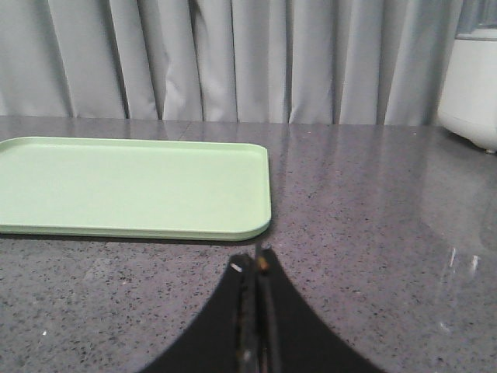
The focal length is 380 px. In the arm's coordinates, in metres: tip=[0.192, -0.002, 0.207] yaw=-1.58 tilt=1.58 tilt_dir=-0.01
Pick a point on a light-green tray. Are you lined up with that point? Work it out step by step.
Light-green tray: pixel (132, 186)
Going straight down, the gripper lands: below the picture
Gap right in the picture ~ -0.135 m
Gap up in the picture ~ 0.300 m
Picture right, in the arm's axes = (cos(yaw), sin(yaw)) = (cos(-1.58), sin(-1.58)) = (-0.009, -1.000)
Picture up, in the arm's axes = (-sin(yaw), cos(yaw)) = (1.000, -0.009)
Move = gap right * picture right + gap up * picture up = -0.135 * (-0.009, -1.000) + 0.300 * (1.000, -0.009) = (0.301, 0.132) m
Target = tip + move = (0.192, -0.002) + (0.301, 0.132) = (0.493, 0.130) m
Distance to move = sqrt(0.301**2 + 0.132**2) = 0.329 m
Lined up (within 0.02 m)? 0.329 >= 0.02, so no
